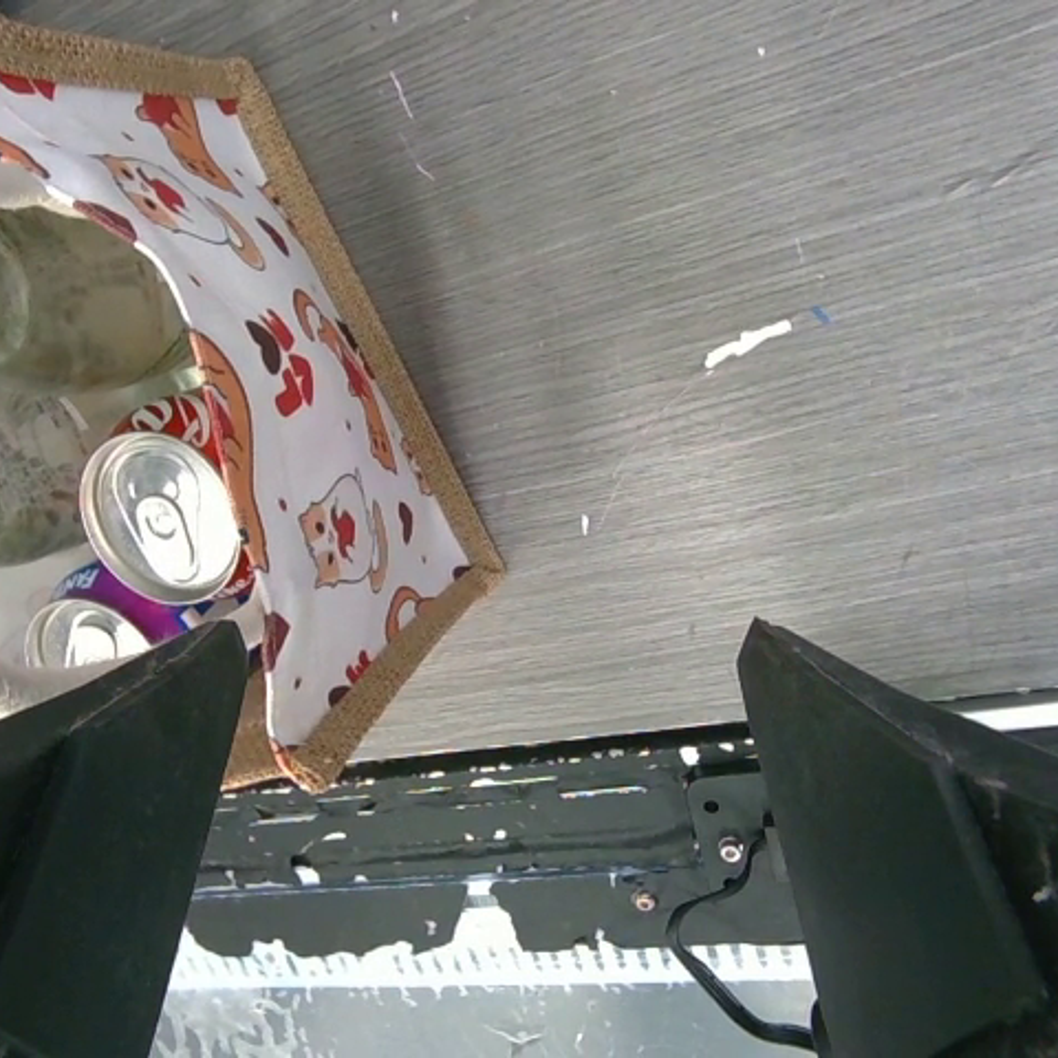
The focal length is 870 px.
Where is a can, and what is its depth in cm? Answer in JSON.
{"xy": [157, 516], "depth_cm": 25.2}
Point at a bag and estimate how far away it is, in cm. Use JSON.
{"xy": [157, 144], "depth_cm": 26.4}
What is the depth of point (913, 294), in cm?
28.5
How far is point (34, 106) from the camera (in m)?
0.216
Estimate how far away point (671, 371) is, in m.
0.315
